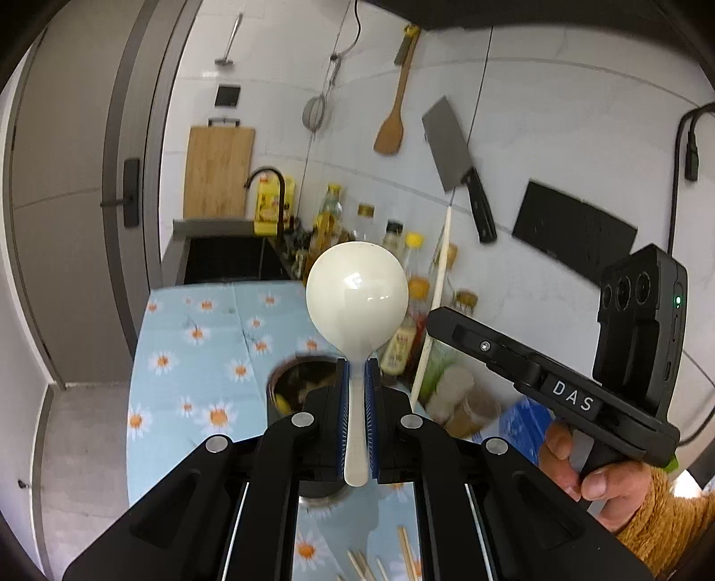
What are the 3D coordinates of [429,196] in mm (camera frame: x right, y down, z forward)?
(133, -194, 485)

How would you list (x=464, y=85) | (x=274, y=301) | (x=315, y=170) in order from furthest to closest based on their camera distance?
(x=315, y=170), (x=274, y=301), (x=464, y=85)

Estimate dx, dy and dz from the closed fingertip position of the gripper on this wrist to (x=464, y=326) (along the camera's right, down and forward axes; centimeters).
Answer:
(5.9, -2.0, 1.4)

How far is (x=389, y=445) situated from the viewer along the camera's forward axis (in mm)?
70

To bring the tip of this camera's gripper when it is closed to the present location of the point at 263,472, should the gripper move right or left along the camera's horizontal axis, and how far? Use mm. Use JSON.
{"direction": "left", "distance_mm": 22}

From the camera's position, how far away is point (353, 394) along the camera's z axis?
126 mm

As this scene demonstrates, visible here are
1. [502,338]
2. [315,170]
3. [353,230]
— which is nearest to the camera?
[502,338]

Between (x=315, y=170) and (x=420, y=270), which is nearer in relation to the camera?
(x=420, y=270)

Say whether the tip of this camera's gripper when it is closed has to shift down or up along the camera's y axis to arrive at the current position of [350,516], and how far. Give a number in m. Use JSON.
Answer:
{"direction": "down", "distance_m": 0.226}

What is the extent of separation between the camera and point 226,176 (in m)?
0.887

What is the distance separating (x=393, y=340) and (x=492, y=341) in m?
0.306

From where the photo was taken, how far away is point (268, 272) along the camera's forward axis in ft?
3.230

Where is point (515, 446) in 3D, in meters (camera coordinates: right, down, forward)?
(0.210, 0.197, 0.287)

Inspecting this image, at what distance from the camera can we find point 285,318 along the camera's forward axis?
585 millimetres

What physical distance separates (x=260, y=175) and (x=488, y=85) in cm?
87.7

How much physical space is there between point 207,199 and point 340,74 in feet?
2.238

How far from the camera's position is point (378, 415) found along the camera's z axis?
0.081m

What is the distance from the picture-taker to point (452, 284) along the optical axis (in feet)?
1.495

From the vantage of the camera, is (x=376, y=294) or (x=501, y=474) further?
(x=376, y=294)

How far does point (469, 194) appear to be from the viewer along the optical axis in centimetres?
38.5

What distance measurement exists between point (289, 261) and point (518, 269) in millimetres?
675

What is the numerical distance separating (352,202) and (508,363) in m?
0.687

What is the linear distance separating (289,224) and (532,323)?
91.3 cm

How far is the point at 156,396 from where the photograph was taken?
12.62 inches

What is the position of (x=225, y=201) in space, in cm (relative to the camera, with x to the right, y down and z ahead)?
(-51.8, -37.7, 93.8)

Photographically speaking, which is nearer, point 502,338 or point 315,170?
point 502,338

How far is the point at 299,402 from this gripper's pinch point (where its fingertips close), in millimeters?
151
